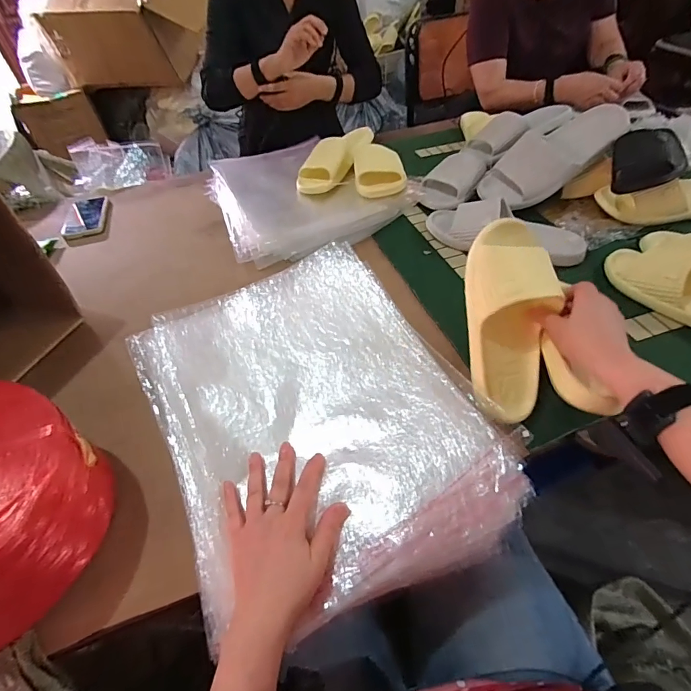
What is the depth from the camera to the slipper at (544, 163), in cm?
80.1
